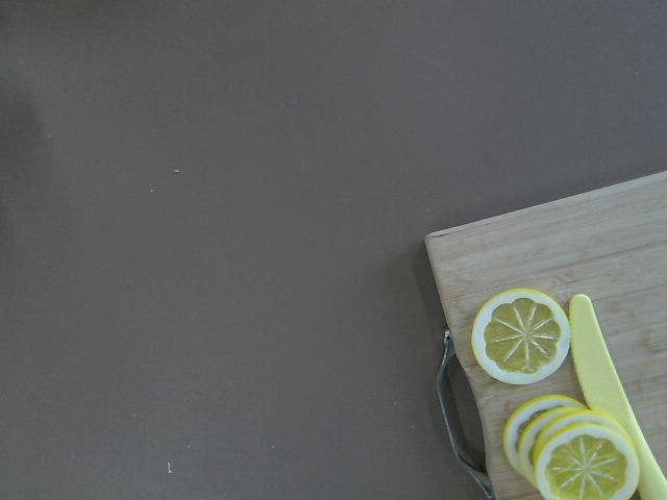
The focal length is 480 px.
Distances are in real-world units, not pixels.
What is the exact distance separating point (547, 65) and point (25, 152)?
337 mm

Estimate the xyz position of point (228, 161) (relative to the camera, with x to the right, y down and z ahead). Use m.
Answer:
(-0.067, -0.058, 0.310)

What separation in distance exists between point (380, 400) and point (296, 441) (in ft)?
0.207

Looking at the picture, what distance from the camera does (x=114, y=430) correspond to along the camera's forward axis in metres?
0.333

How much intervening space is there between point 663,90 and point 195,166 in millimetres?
289

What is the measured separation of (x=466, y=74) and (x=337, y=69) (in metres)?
0.079

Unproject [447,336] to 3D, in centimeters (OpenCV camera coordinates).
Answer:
(7.0, 5.2, 29.9)

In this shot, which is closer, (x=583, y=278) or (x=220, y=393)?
(x=583, y=278)

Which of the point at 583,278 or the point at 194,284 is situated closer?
the point at 583,278

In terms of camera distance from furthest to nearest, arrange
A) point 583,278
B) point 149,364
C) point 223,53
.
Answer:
point 149,364, point 223,53, point 583,278

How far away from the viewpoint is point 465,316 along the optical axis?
0.290 m

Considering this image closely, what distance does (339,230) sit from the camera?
0.309 m

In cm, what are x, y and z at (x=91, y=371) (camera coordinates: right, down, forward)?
(-16.6, 8.1, 33.0)

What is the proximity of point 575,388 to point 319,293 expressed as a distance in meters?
0.164

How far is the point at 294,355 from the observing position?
318mm

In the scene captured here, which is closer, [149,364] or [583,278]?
[583,278]

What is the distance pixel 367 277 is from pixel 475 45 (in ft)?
0.512

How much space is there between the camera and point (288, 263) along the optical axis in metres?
0.313

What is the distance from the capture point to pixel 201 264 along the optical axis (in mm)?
318

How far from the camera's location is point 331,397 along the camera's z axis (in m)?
0.318

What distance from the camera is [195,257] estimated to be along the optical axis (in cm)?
31.8

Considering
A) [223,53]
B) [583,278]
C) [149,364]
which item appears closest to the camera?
[583,278]

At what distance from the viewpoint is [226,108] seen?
1.009 ft
